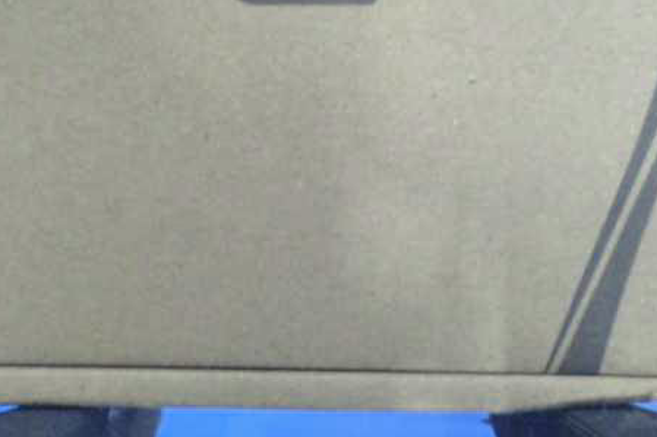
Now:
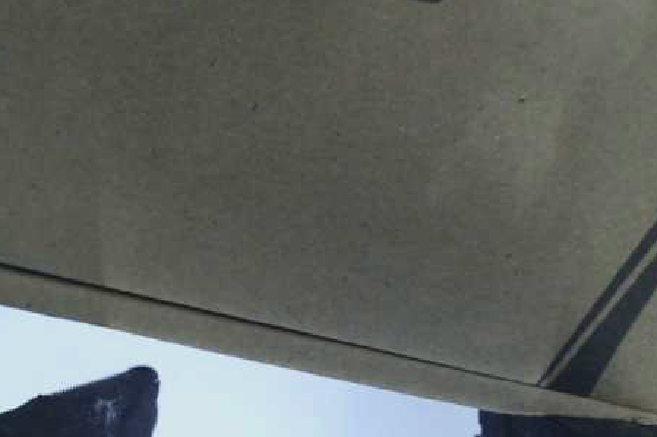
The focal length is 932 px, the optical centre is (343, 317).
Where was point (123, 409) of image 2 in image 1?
on the gripper
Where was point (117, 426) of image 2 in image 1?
on the gripper
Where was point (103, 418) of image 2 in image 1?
on the gripper
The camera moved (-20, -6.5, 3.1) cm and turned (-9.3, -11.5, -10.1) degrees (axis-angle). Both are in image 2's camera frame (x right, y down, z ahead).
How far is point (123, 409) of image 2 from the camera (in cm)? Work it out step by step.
Same point in image 1: it moves with the camera, so can't triangulate
Estimated depth ≈ 14.4 cm
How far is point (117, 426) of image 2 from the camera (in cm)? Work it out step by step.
Same point in image 1: it moves with the camera, so can't triangulate
Estimated depth ≈ 14.2 cm
